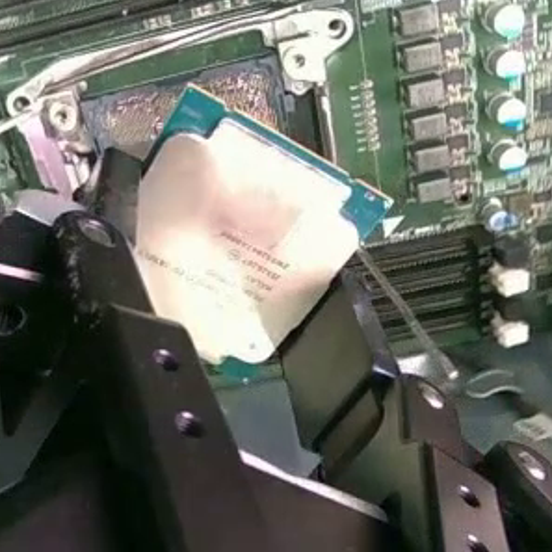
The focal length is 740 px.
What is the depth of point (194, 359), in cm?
8.9
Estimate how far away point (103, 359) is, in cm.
8.5
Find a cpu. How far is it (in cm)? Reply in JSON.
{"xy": [248, 251], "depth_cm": 14.4}
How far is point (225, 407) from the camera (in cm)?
27.0
